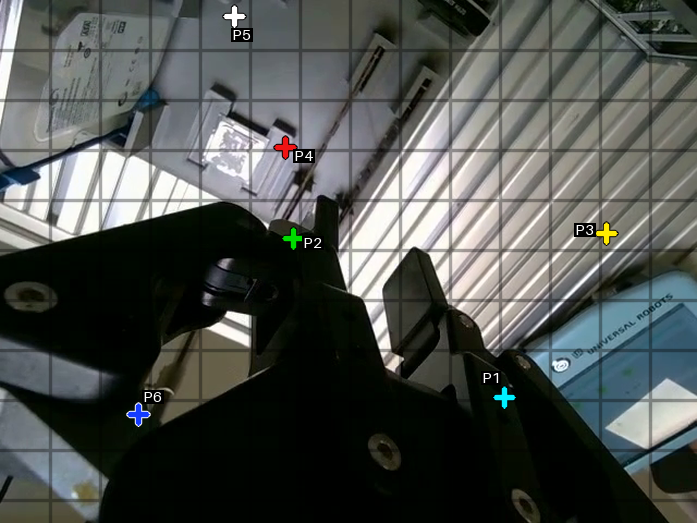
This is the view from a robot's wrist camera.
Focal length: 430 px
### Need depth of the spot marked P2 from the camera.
4.6 in

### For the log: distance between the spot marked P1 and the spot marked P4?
9.9 in

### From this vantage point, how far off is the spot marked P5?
10.7 in

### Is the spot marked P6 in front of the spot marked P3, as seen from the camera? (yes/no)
yes

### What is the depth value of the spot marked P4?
12.0 in

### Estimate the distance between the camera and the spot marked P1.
3.5 in

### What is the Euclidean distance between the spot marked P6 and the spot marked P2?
2.4 in

